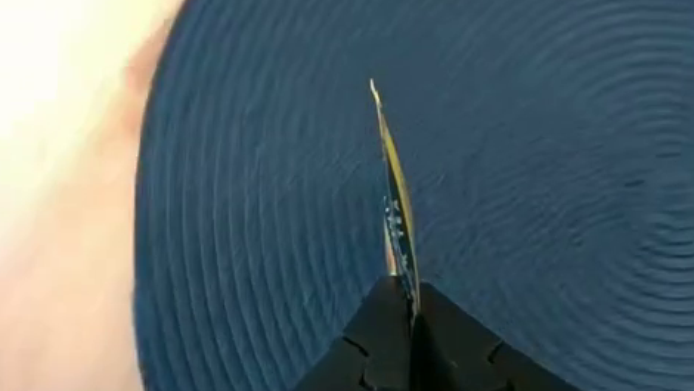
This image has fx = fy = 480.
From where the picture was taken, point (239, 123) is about 6.7 inches away.
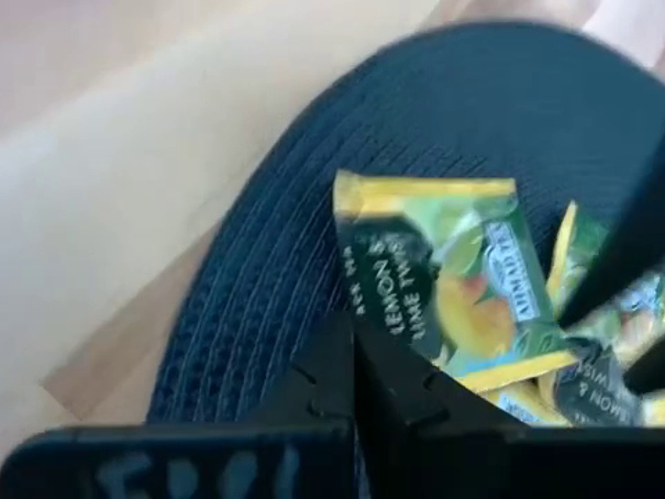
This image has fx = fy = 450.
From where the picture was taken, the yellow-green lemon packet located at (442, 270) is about 5.0 inches away.
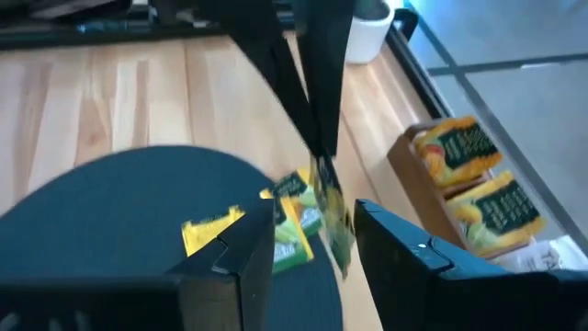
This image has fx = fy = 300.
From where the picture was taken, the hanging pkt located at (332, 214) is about 5.0 inches away.
